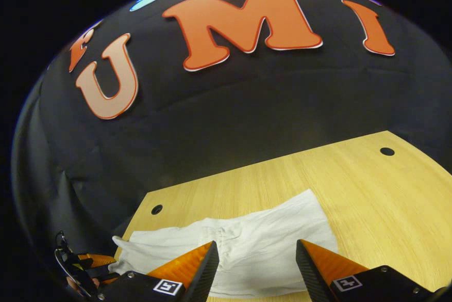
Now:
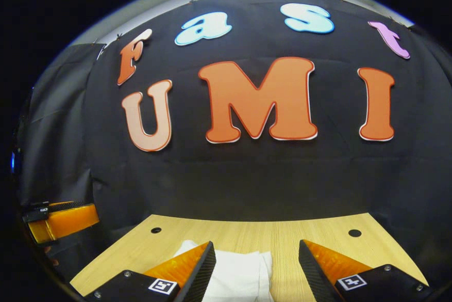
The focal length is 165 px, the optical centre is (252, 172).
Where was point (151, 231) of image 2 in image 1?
[151, 212]
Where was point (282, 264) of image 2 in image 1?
[332, 202]
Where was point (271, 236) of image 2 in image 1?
[297, 172]
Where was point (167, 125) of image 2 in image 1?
[132, 77]
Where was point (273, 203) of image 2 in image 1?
[289, 132]
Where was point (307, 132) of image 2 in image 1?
[312, 41]
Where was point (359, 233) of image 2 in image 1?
[391, 151]
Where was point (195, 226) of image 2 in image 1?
[200, 188]
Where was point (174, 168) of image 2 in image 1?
[154, 122]
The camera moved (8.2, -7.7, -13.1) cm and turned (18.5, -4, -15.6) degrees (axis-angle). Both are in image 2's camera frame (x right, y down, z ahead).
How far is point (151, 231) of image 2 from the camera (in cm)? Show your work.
Match in image 1: (151, 212)
Lens distortion: too large to triangulate
Depth by eye: about 62.6 cm
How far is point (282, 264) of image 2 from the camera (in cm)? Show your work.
Match in image 1: (332, 202)
Lens distortion: too large to triangulate
Depth by eye: about 43.0 cm
